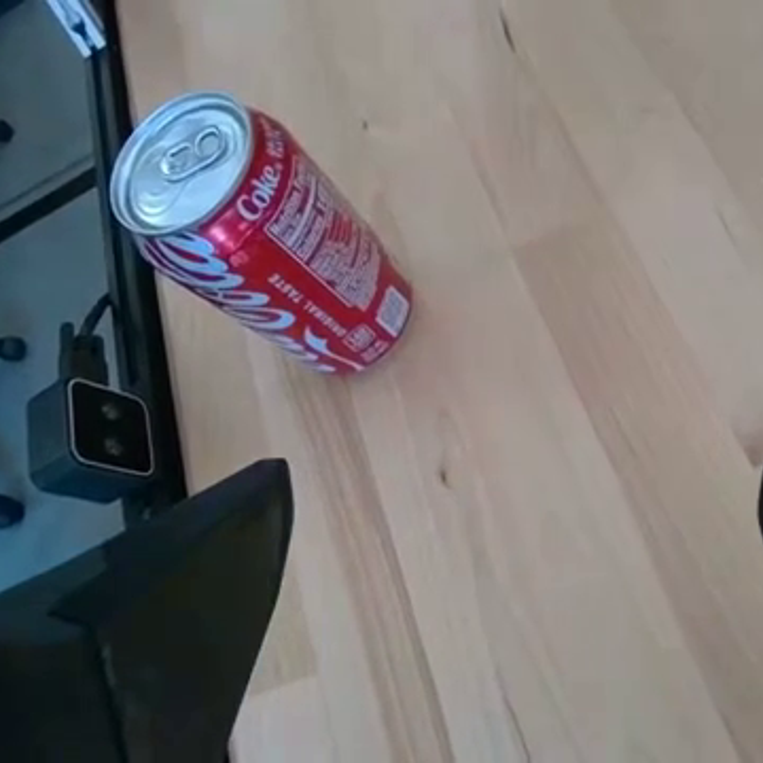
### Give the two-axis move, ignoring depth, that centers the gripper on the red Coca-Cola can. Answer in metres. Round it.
Left: 0.08 metres, then up: 0.02 metres

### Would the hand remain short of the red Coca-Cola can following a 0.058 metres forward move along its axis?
Yep

